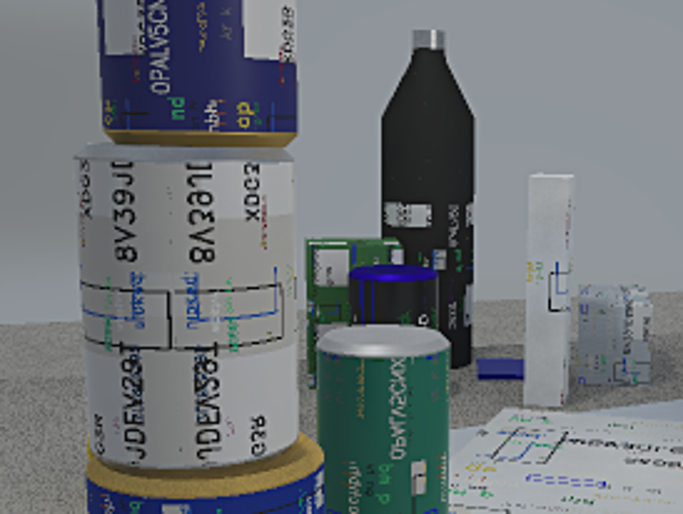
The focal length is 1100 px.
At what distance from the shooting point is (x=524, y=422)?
0.834 meters

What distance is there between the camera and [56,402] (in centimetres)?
92.5

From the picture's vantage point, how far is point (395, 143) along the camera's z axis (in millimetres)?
1017

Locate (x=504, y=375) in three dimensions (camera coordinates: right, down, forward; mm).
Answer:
(147, 107, 984)

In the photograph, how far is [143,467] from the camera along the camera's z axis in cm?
37.8

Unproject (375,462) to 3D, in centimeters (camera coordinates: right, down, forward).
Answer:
(1.6, 9.7, 51.9)

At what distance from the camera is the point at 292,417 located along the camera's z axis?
1.315 ft

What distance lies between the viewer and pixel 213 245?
0.369 m

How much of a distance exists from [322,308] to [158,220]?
58.7 centimetres

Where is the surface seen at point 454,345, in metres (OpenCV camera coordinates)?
(0.106, 0.083, 1.030)

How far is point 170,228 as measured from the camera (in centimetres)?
36.7

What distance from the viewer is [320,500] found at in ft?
1.331

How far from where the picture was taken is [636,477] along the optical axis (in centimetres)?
69.2
